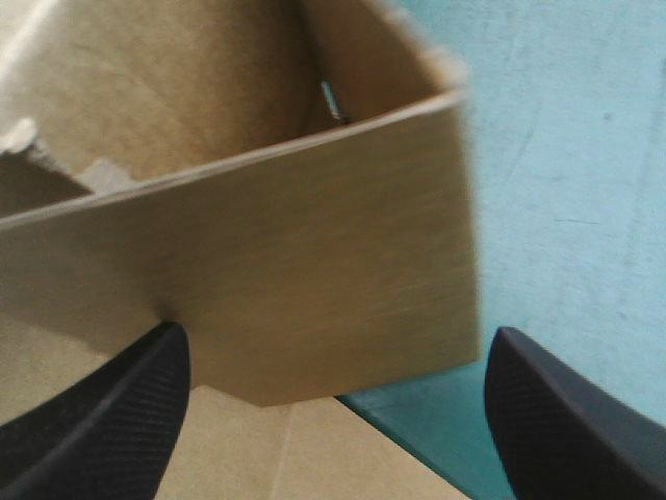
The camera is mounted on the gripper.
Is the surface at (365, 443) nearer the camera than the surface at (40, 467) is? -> nope
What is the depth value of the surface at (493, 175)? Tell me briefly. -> The depth of the surface at (493, 175) is 0.253 metres.
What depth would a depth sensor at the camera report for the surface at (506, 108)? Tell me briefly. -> The camera depth at the surface at (506, 108) is 0.260 metres.
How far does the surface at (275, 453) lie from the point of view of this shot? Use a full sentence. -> The distance from the camera to the surface at (275, 453) is 0.243 metres.
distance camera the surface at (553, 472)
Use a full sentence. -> The camera is separated from the surface at (553, 472) by 0.090 metres.
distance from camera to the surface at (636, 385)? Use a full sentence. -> The distance between the lens and the surface at (636, 385) is 0.214 metres.
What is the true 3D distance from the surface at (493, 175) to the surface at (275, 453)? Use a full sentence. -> The distance of the surface at (493, 175) from the surface at (275, 453) is about 0.169 metres.
